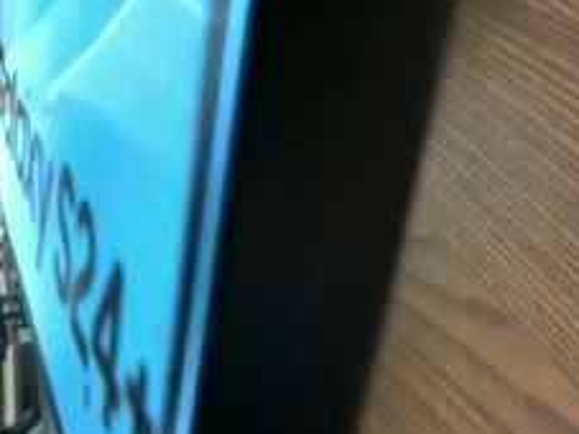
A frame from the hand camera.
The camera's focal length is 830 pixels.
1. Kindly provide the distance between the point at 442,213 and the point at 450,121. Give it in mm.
Best guess: 34 millimeters.
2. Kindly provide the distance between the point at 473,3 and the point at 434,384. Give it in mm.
Best guess: 139 millimeters.
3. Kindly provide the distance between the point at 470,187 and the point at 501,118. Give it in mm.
Best guess: 27 millimeters.
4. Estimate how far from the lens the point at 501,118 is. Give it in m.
Maybe 0.294 meters.
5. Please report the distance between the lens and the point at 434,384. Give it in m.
Estimated at 0.329 meters.
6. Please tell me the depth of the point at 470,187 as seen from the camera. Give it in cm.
30.8 centimeters from the camera.
